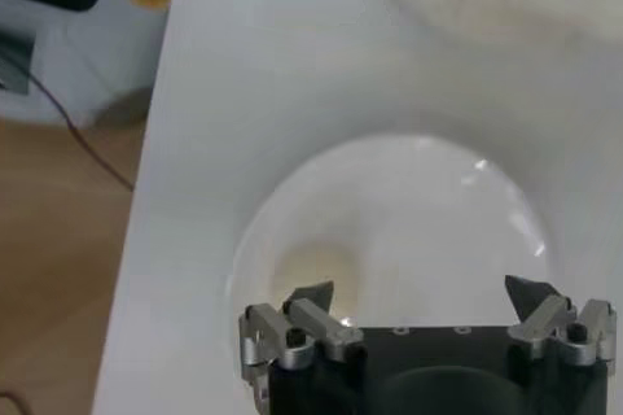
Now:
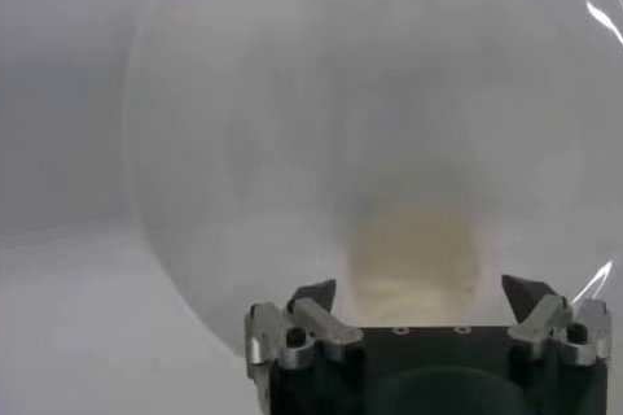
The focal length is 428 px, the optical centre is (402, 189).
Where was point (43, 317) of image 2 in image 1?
[145, 353]
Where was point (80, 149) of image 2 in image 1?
[199, 260]
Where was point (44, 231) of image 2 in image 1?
[163, 302]
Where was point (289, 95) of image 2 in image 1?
[328, 256]
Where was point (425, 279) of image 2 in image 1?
hidden
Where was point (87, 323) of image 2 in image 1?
[167, 363]
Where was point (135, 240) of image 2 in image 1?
[211, 320]
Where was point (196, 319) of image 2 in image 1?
[232, 379]
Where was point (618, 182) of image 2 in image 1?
hidden
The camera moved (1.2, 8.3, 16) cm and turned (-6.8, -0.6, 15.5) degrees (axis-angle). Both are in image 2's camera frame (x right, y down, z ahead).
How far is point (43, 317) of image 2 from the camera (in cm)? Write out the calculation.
In image 1: (145, 353)
Lens distortion: small
With the camera's turn undone = (145, 353) rotated by (6.8, 0.6, -15.5) degrees = (206, 355)
Shift in x = 206 - 43 = 163 px
Pixels from centre = 206 - 402 = -196 px
Depth = (focal length × move right - pixels from centre × move ahead) / shift = (428 × 1.2 - (-196) × 16) / 163 = (513.6 - (-3136)) / 163 = 3649.6 / 163 = 22.4 cm
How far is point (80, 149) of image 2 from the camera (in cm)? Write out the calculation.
In image 1: (199, 260)
Lens distortion: small
With the camera's turn undone = (199, 260) rotated by (6.8, 0.6, -15.5) degrees = (227, 259)
Shift in x = 227 - 80 = 147 px
Pixels from centre = 227 - 402 = -175 px
Depth = (focal length × move right - pixels from centre × move ahead) / shift = (428 × 1.2 - (-175) × 16) / 147 = (513.6 - (-2800)) / 147 = 3313.6 / 147 = 22.5 cm
